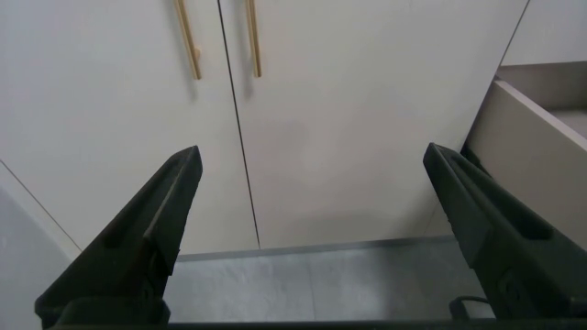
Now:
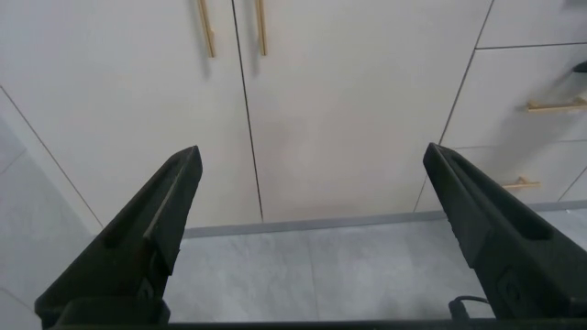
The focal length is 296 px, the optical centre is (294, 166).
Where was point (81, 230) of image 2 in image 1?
[60, 259]
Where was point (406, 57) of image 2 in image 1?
[422, 76]
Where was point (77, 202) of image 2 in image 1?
[54, 230]
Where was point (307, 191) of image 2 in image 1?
[308, 216]
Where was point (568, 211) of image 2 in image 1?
out of view
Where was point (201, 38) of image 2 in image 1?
[184, 57]
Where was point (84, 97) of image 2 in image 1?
[53, 122]
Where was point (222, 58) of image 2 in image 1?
[209, 80]
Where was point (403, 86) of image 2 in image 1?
[416, 108]
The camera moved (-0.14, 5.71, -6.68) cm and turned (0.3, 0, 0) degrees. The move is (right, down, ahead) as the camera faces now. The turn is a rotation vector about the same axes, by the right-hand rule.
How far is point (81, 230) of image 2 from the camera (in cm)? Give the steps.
Match in image 1: (60, 259)
Lens distortion: too large to triangulate
Depth by eye ≈ 74.2 cm
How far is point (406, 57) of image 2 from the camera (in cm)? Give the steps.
Match in image 1: (422, 76)
Lens distortion: small
Without the rotation = (422, 76) rotated by (-0.3, 0, 0) degrees = (422, 78)
Disparity in y = 78 − 57 = 21 px
Pixels from centre = 78 − 166 = -88 px
Depth = (focal length × move down − pixels from centre × move ahead) / disparity = (296 × 5.71 − (-88) × (-6.68)) / 21 = (1690.16 − 587.84) / 21 = 1102.32 / 21 = 52.5 cm
